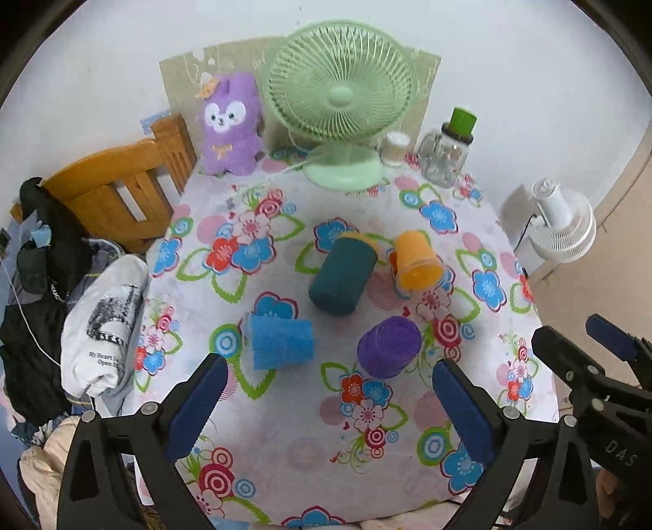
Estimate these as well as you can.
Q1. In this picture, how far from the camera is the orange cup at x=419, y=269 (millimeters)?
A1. It's roughly 345 mm from the lens.

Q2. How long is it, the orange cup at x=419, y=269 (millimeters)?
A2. close to 92 mm

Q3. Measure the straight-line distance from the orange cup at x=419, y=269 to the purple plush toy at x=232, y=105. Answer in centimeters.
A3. Straight line: 45.8 cm.

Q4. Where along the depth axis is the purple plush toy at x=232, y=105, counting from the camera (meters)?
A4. Roughly 0.370 m from the viewpoint.

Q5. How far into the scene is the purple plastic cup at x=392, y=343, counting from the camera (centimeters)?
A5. Depth: 25.2 cm.

